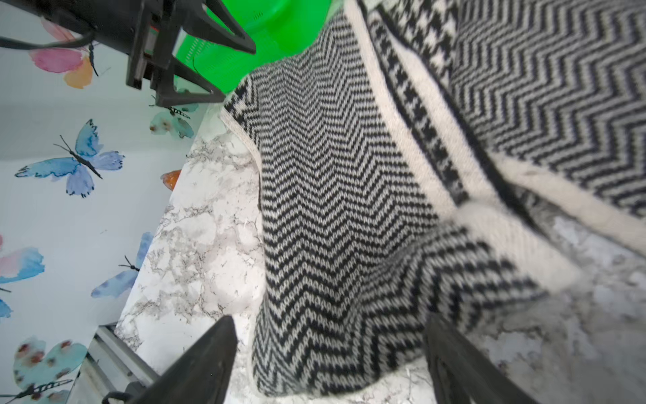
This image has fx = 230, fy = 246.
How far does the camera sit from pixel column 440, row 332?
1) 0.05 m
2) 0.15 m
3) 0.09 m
3
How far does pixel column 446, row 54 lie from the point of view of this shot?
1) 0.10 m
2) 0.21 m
2
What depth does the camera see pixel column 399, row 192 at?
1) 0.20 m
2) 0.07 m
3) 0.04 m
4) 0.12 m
1
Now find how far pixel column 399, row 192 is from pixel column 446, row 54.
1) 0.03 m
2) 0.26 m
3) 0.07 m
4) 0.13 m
4
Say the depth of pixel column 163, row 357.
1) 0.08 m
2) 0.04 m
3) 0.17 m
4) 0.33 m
4
